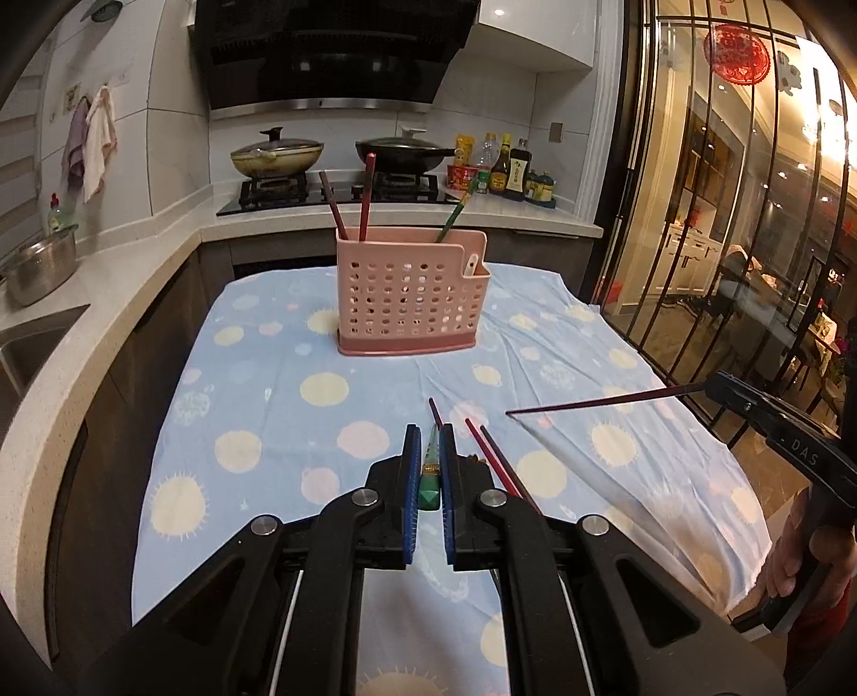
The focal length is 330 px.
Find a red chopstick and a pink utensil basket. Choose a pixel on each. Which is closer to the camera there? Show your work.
Red chopstick: pixel (370, 158), depth: about 25.0 cm
Pink utensil basket: pixel (408, 298), depth: about 37.3 cm
Comparison: 25.0 < 37.3
Closer to the camera: red chopstick
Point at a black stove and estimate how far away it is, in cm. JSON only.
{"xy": [260, 194], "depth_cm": 86.7}
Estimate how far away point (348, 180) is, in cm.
120.4
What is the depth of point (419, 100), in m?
1.046
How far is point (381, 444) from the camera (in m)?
0.297
